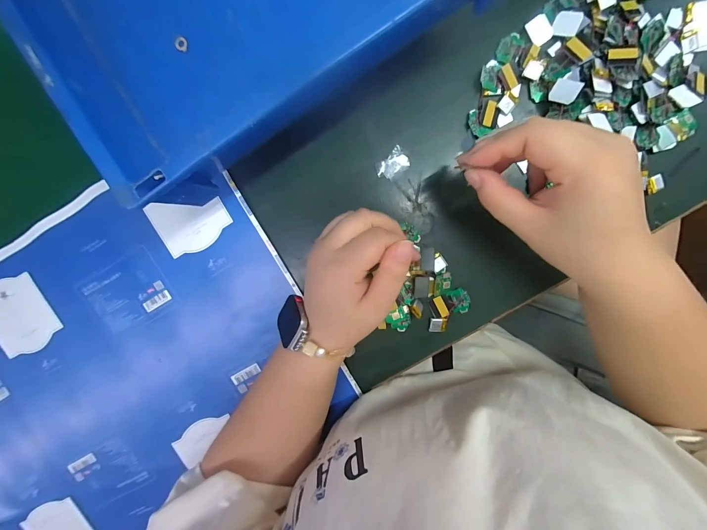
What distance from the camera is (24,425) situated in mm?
370

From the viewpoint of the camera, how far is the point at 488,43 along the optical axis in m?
0.282

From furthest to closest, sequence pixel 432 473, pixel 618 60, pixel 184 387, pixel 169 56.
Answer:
pixel 184 387, pixel 618 60, pixel 169 56, pixel 432 473

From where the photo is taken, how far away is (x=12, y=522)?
0.376m

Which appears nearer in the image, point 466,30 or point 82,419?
point 466,30

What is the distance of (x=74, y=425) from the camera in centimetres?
35.8

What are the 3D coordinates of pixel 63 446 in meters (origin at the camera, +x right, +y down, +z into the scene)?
(-0.341, 0.214, 0.365)

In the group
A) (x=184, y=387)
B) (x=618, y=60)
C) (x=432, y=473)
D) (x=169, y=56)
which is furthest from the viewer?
(x=184, y=387)

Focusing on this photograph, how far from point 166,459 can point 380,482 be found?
0.290 metres

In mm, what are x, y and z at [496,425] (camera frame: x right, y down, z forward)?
(102, 115, 221)

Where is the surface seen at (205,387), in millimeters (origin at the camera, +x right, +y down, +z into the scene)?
(-165, 137, 345)

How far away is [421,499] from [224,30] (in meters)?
0.344

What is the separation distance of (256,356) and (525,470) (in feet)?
0.846

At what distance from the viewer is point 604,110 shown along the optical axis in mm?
267

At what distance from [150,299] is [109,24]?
0.793 feet

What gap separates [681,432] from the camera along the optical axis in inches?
9.23

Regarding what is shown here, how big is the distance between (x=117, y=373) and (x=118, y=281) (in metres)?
0.104

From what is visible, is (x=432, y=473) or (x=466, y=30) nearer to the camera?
(x=432, y=473)

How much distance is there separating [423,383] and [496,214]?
0.195 meters

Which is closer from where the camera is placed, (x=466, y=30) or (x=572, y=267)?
(x=572, y=267)

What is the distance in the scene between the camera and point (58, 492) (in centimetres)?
37.2

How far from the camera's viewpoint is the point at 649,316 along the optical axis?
0.210 meters

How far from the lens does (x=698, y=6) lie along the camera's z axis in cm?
25.9
